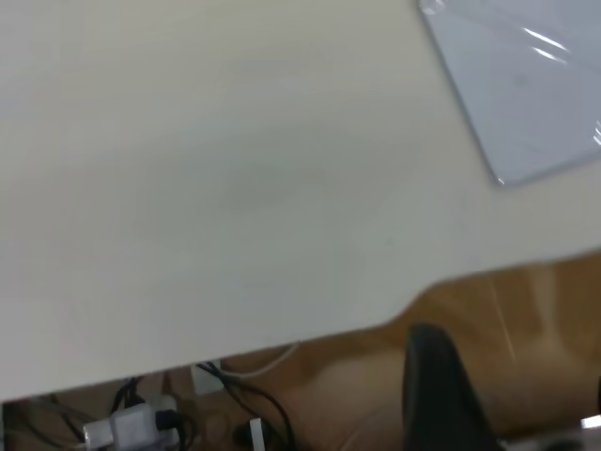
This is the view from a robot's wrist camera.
[request] 100 cm — is the bag at pixel column 526, row 85 closer than that to the camera? (yes/no)
[reply] yes
[request] Estimate the camera's range to the power strip at pixel column 142, row 423.
[reply] Close to 106.4 cm.
[request] Give me the depth of pixel column 285, row 54.
[reply] That's 49.3 cm.
[request] Next, the distance between the bag at pixel column 526, row 85 and pixel column 420, row 260.
[reply] About 17.6 cm.
[request] how far is it the power strip at pixel column 142, row 423 to pixel column 484, row 167
[reply] Best guess: 85.1 cm.
[request] Looking at this photo, what's the depth of pixel column 287, row 392?
[reply] Looks like 123.5 cm.
